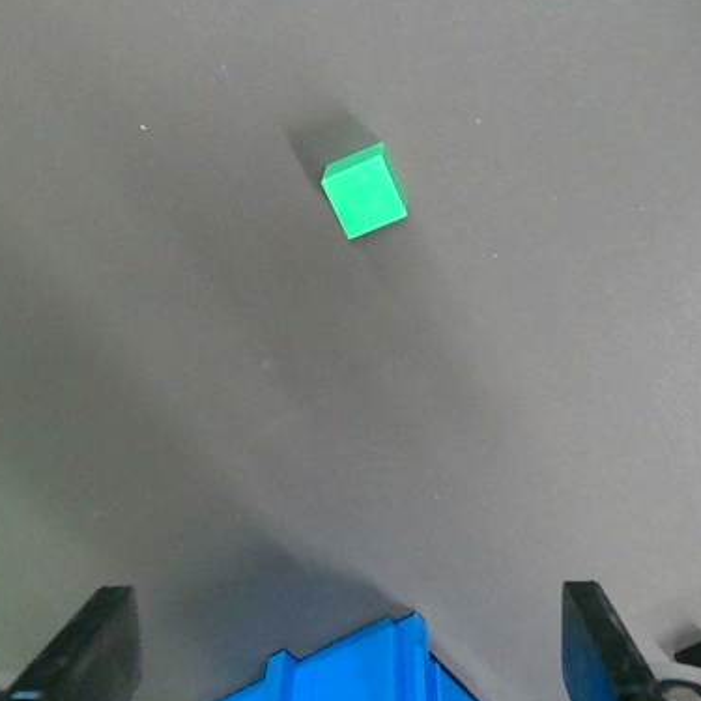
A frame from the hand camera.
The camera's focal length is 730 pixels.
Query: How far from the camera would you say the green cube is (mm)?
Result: Approx. 380 millimetres.
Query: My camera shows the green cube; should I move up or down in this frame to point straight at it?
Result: Up.
